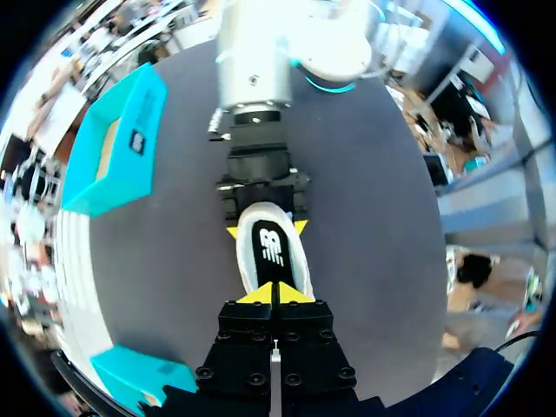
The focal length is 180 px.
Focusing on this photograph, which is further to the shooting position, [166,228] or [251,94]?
[166,228]

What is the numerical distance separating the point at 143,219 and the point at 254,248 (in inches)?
11.16

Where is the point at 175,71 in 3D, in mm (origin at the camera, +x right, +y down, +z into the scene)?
(-361, -507, 438)

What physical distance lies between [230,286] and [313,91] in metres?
0.467

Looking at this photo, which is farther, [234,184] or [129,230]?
[129,230]

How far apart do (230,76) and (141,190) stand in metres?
0.313

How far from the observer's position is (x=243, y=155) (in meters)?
0.173

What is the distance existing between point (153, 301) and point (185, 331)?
0.330ft

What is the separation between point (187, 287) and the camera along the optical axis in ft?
1.026

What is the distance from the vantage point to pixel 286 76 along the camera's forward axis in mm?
178

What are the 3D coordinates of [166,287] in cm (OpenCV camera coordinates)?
(-23.2, 15.7, 31.5)

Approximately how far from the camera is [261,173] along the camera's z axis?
0.172 meters

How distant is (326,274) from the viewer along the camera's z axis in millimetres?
303

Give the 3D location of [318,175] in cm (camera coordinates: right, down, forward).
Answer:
(7.9, -6.9, 33.4)

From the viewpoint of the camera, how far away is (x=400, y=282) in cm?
28.7

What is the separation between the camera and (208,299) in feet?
1.007

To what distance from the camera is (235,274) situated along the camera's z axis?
312 mm

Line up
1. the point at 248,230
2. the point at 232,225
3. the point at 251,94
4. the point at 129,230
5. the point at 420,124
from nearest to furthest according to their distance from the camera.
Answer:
the point at 251,94 < the point at 248,230 < the point at 232,225 < the point at 129,230 < the point at 420,124

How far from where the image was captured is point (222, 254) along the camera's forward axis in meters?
0.321

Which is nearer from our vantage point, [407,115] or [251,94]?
[251,94]

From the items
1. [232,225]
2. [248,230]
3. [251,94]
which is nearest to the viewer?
[251,94]

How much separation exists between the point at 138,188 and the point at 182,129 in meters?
0.179

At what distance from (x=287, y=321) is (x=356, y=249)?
0.890 ft
